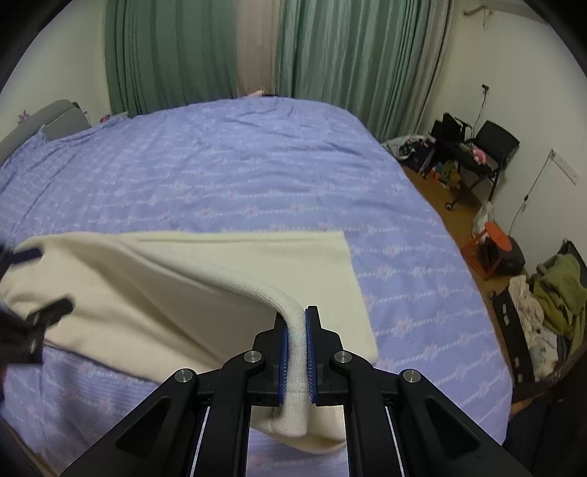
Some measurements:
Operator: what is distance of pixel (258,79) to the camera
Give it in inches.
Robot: Approx. 60.3 inches.
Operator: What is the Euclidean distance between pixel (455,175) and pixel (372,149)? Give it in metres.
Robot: Approx. 1.650 metres.
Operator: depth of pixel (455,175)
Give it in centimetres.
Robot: Approx. 170.5 centimetres.
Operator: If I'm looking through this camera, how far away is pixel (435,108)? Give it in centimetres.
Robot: Approx. 175.7 centimetres.
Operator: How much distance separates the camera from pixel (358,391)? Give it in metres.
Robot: Approx. 0.058 metres.
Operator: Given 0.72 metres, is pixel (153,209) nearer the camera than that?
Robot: Yes.
